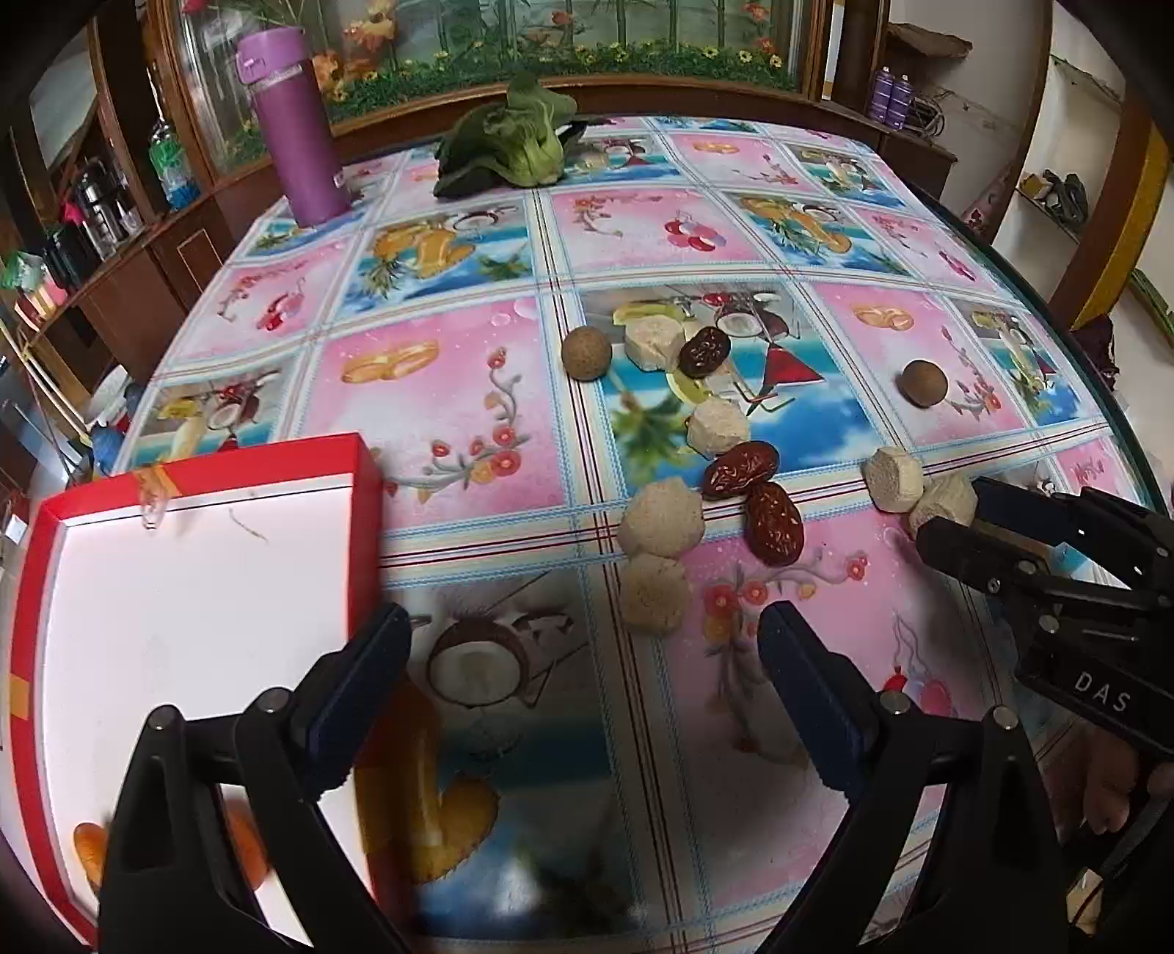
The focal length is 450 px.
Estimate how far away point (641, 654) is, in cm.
13.3
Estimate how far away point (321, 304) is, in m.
0.243
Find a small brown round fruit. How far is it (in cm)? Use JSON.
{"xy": [585, 349], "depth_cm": 18.1}
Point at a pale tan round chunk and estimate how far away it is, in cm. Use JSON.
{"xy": [654, 588], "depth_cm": 13.1}
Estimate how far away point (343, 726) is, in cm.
7.0
